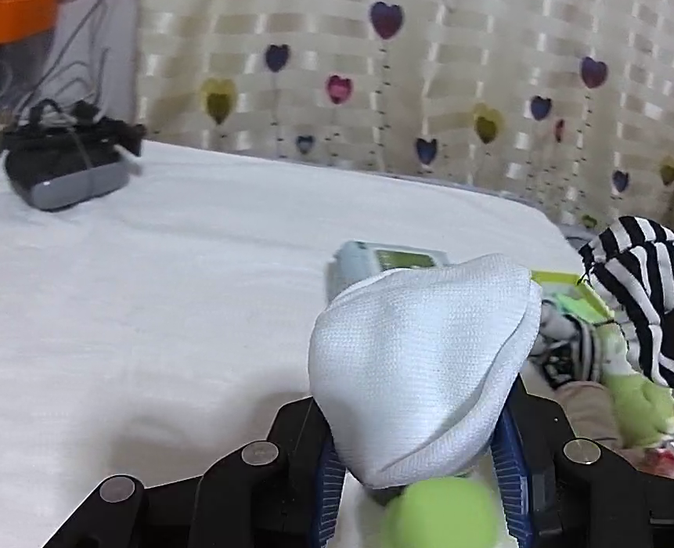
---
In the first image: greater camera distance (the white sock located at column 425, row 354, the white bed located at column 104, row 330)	The white bed
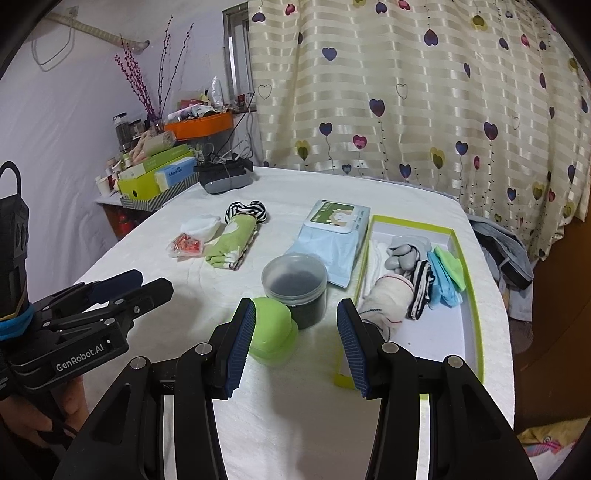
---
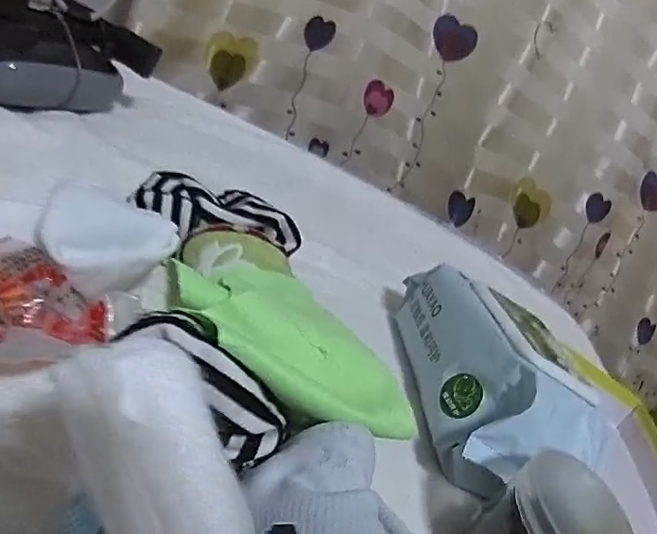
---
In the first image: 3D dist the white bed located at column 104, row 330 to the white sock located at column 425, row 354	12.4 inches
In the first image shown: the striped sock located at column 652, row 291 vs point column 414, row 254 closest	The striped sock located at column 652, row 291
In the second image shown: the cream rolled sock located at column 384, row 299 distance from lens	8.2 inches
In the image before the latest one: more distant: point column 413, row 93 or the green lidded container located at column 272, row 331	Point column 413, row 93
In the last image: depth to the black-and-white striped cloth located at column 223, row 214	11.8 inches
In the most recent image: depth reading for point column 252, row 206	12.3 inches
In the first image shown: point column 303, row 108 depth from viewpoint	29.7 inches
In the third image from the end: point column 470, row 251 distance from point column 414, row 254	6.7 inches
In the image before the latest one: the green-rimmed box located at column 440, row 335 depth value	8.4 inches
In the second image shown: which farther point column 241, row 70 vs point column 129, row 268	Point column 241, row 70
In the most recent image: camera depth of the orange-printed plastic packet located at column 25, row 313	7.3 inches
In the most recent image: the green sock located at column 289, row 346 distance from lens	7.8 inches
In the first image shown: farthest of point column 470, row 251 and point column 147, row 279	Point column 470, row 251
